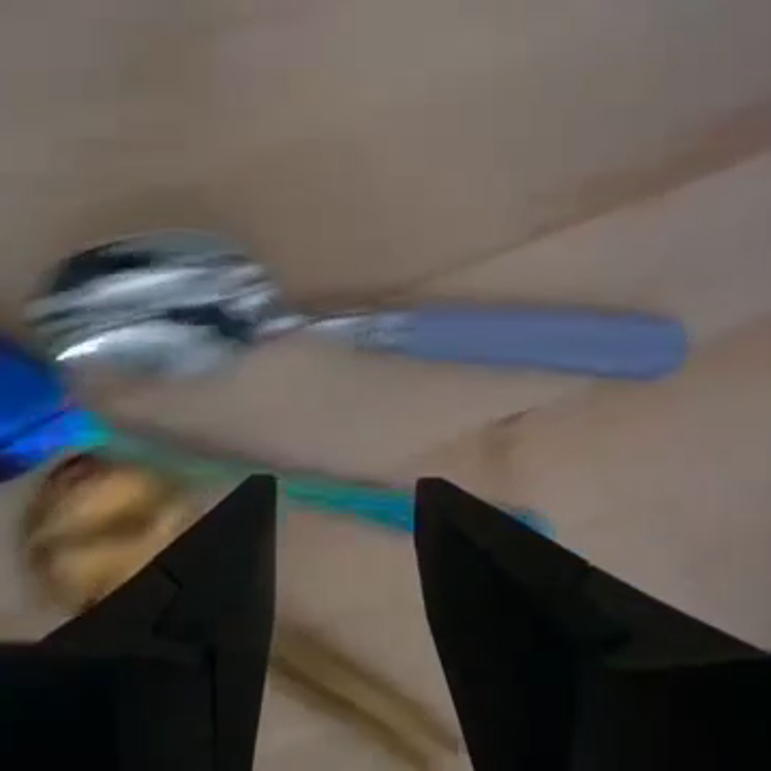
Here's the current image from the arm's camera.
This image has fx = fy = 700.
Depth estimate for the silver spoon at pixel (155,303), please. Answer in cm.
16.4 centimeters
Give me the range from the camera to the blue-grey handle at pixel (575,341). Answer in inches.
7.3 inches
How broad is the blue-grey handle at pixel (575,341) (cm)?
1.6 centimeters
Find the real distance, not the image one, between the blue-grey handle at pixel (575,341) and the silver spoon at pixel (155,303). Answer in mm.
110 millimeters
